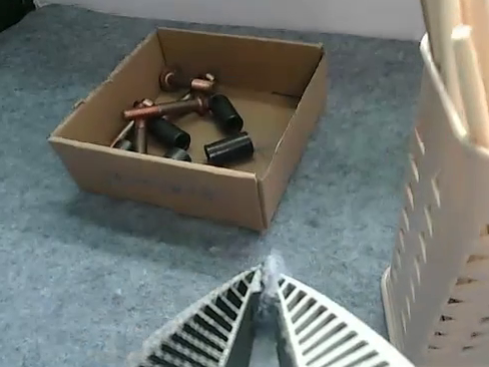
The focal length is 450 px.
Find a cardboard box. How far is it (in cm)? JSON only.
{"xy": [274, 80], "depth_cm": 38.8}
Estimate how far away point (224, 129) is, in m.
0.365
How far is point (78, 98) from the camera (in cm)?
41.5
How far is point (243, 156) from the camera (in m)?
0.340
